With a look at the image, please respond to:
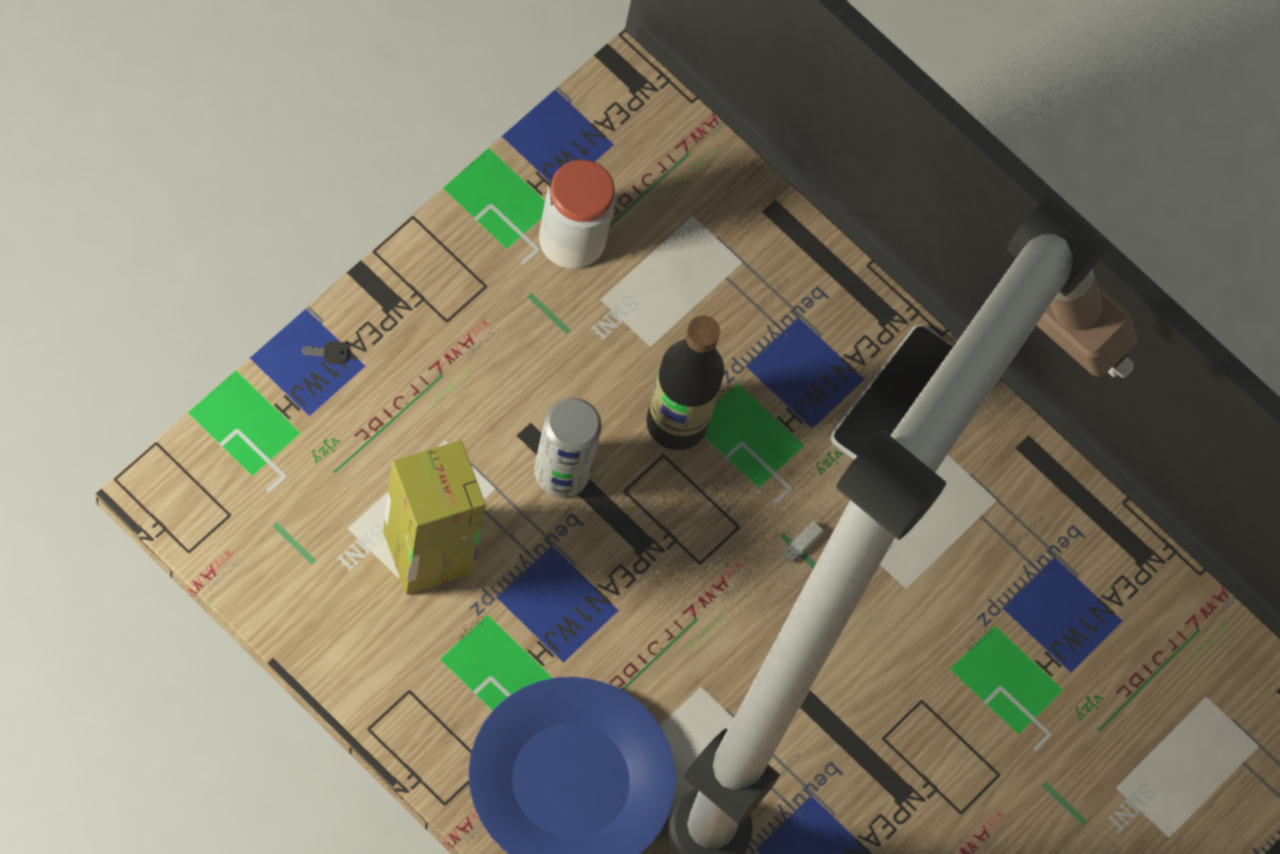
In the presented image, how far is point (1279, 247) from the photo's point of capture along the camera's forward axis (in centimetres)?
528.6

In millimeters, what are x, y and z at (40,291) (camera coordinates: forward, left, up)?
(5109, 690, 156)

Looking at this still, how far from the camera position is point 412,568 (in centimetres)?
411.5

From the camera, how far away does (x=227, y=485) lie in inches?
165.54

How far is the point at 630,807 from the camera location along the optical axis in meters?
4.123

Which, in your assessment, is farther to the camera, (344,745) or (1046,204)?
(344,745)

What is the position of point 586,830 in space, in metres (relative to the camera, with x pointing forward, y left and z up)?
(4.114, 0.050, -0.374)

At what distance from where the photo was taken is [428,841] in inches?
193.68

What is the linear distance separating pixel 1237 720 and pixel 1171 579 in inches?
5.95

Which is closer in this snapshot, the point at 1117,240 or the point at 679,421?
the point at 679,421

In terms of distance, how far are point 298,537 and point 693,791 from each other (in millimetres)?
447

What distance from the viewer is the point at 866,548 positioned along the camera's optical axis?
3.496 meters

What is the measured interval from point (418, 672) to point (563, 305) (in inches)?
15.78

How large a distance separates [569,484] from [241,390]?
0.329 meters

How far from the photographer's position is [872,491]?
3424 mm

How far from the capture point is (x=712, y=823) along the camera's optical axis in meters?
4.016

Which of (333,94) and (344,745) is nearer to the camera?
(344,745)
